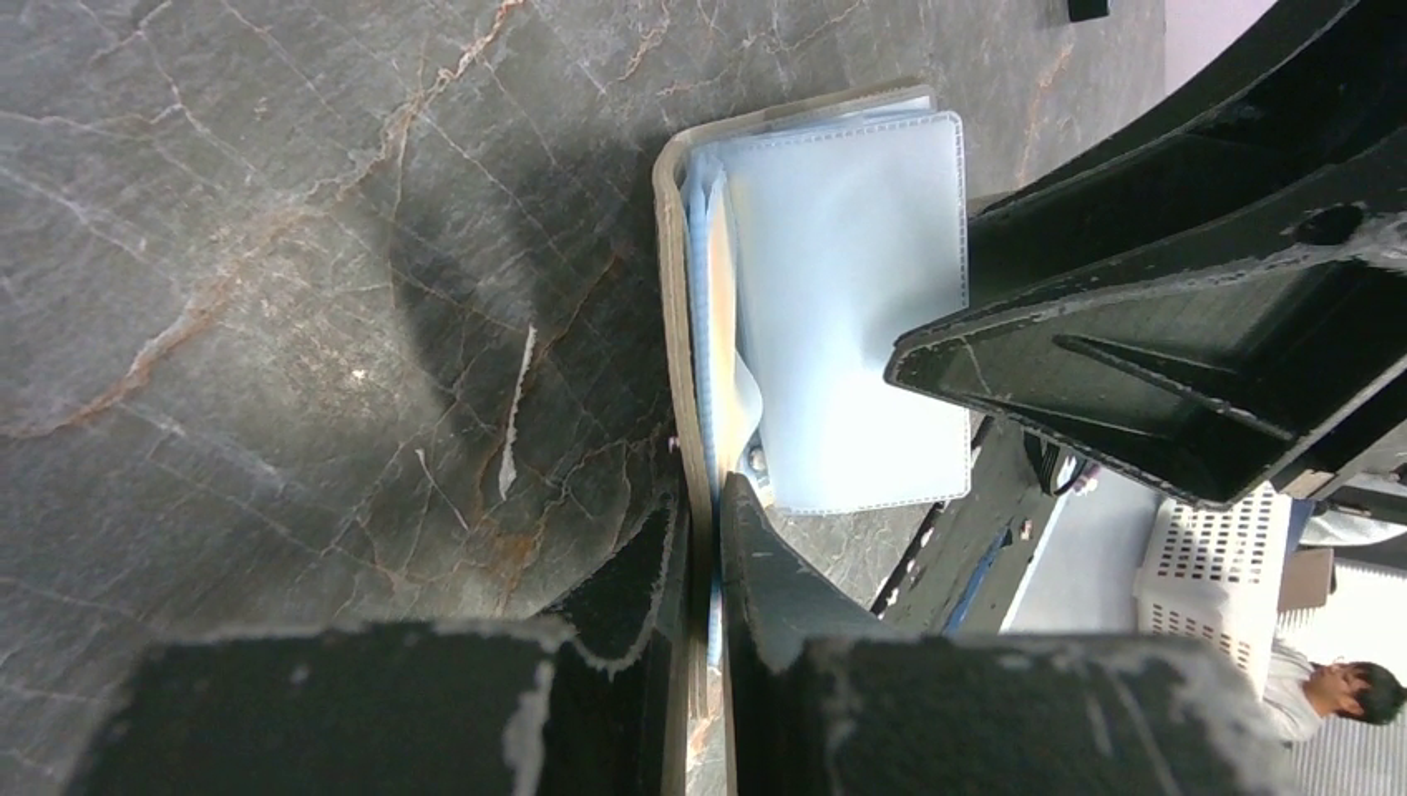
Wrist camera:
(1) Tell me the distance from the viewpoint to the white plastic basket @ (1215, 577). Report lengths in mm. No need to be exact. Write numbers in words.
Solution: Six hundred thirty-eight millimetres
